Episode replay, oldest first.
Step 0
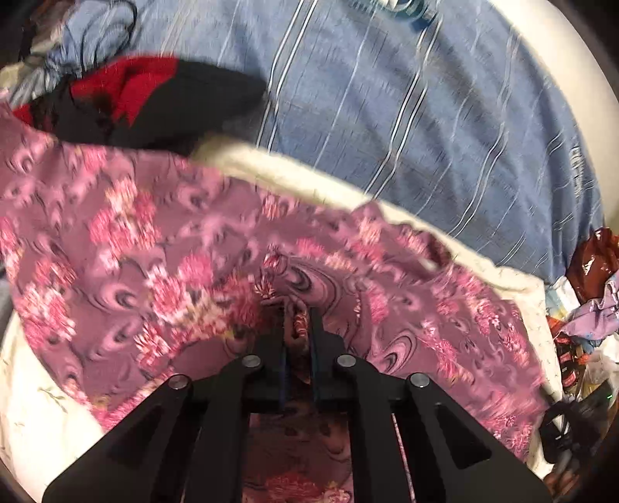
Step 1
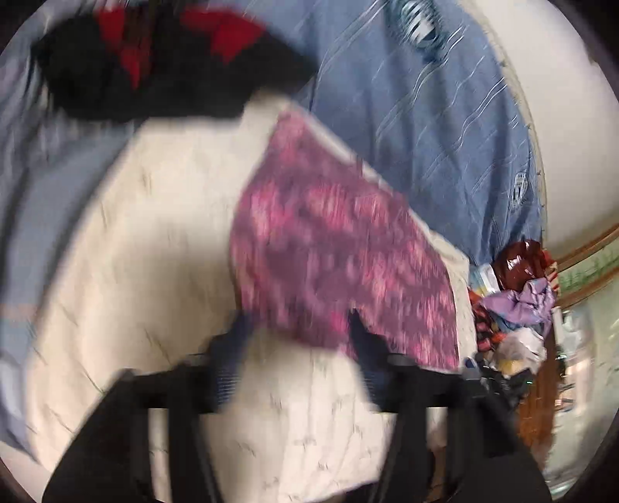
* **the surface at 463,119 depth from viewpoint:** 11.9 in
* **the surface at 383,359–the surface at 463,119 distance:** 17.4 in
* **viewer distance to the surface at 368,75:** 10.5 in
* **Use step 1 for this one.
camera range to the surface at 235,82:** 8.2 in
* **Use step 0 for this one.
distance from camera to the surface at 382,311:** 6.3 in
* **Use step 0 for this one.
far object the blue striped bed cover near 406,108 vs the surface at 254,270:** The blue striped bed cover near 406,108
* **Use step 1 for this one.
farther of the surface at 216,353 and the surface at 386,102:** The surface at 386,102
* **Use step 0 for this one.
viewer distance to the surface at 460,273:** 9.2 in
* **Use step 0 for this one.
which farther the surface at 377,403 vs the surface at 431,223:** The surface at 431,223
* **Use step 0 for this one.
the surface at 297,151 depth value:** 9.7 in
